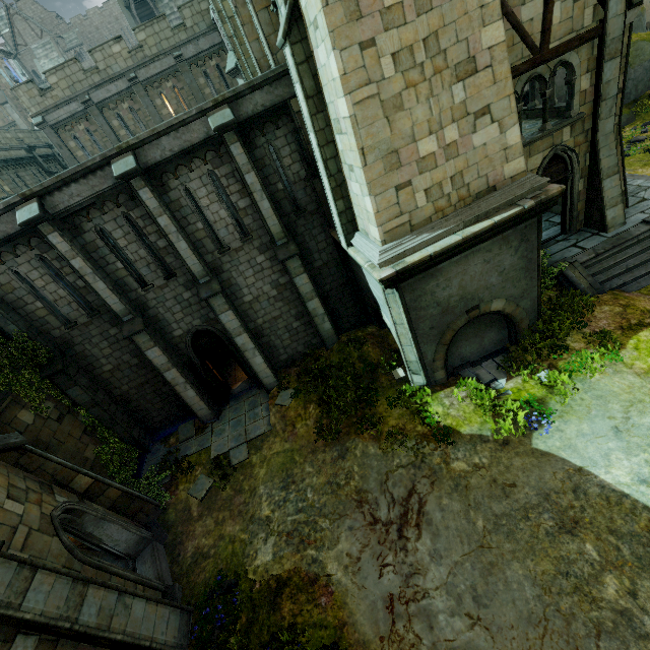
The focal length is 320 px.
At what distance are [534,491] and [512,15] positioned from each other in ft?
41.7

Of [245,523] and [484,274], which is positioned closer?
[484,274]

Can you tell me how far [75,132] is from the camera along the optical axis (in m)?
21.4

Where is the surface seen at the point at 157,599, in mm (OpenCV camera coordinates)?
(-4253, 6994, 8273)

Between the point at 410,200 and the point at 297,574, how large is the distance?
10237mm

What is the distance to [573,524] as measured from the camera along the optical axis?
7.27 m

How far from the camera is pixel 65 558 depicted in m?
7.66

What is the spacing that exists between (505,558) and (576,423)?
4005 mm

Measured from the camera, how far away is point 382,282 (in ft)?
27.8

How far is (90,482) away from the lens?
10.1 metres

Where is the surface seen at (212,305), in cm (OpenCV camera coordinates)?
(-429, -76, 1242)

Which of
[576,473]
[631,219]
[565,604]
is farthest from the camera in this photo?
[631,219]

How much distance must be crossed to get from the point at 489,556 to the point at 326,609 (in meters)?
4.05

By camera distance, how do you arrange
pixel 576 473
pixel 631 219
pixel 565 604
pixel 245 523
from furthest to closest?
pixel 631 219 → pixel 245 523 → pixel 576 473 → pixel 565 604

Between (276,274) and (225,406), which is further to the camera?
(225,406)

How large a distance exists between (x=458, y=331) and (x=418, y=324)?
74.6 inches

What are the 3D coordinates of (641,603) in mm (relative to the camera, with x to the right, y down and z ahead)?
(5928, 5224, 6090)

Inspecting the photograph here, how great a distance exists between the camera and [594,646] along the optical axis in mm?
5914

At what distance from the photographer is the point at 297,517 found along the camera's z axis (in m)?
9.82

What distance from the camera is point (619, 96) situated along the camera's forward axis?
10859 millimetres

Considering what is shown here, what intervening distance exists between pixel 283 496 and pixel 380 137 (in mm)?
10712

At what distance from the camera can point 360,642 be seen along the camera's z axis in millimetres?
7148

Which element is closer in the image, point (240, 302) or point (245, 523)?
point (245, 523)
